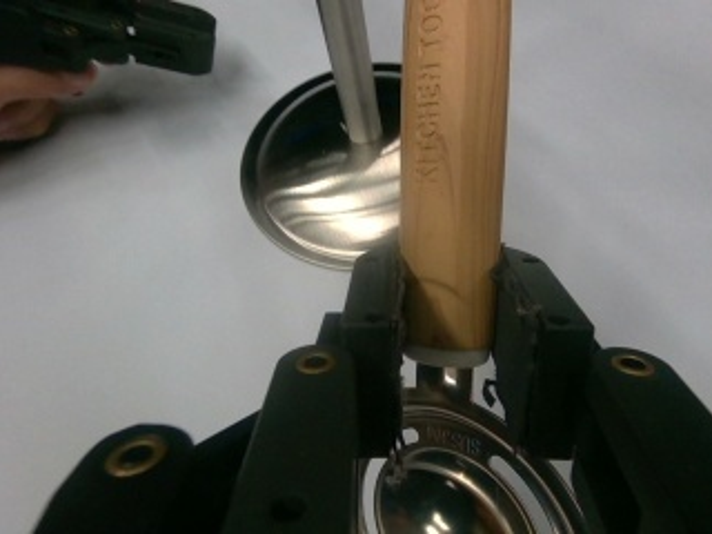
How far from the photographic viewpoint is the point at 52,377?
24.3 centimetres

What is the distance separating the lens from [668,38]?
11.21 inches

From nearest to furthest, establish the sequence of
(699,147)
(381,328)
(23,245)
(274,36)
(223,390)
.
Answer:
(381,328)
(223,390)
(699,147)
(23,245)
(274,36)

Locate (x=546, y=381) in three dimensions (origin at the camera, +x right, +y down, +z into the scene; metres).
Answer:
(0.030, 0.018, 0.073)

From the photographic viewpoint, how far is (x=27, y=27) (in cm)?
23.9

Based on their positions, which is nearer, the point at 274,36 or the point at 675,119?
the point at 675,119

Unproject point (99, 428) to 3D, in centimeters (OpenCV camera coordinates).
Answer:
(-11.5, 7.3, 22.8)

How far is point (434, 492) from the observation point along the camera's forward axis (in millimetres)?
87

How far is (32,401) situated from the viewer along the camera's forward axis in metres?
0.239

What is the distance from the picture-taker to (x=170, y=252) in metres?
0.267

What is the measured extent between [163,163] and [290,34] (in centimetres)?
12.7

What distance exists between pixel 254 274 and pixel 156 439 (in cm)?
19.1

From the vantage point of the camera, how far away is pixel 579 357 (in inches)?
2.81

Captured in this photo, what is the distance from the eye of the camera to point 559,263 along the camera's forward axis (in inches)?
8.99

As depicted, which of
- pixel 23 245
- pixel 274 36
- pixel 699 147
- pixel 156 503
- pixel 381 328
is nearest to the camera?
pixel 156 503

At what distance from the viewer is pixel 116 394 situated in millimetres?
234

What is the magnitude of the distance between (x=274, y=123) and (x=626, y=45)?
8.81 inches

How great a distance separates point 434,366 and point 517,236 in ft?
0.538

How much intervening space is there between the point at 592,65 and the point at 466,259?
260mm

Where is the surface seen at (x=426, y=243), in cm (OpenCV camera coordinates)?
(1.4, -0.5, 9.4)

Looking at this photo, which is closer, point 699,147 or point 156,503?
point 156,503

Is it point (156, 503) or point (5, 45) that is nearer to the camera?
point (156, 503)

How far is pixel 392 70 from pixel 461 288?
0.245 metres
